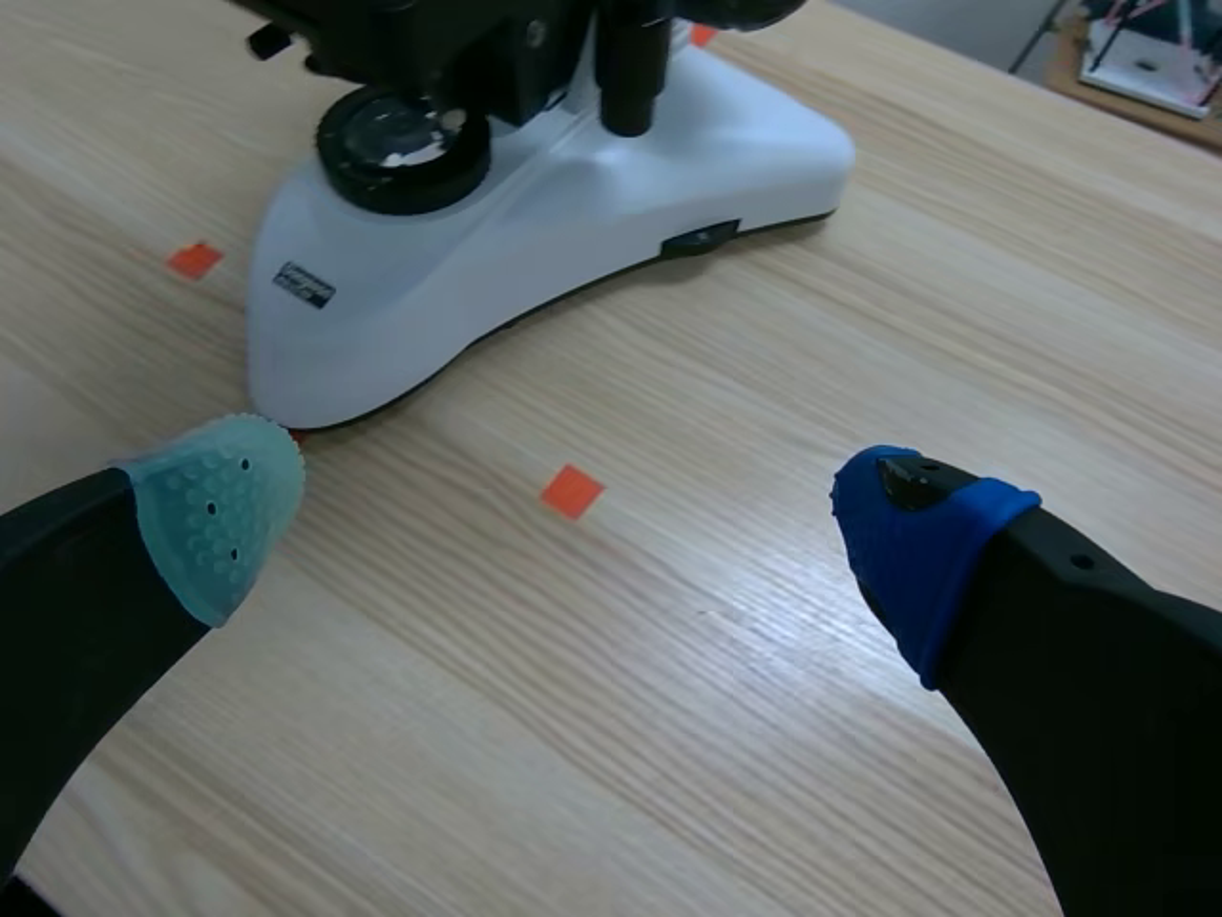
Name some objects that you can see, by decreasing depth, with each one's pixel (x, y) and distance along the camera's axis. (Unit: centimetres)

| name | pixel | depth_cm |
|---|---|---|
| orange square sticker | [193, 262] | 34.5 |
| orange square sticker | [571, 491] | 30.3 |
| white microscope | [491, 161] | 29.2 |

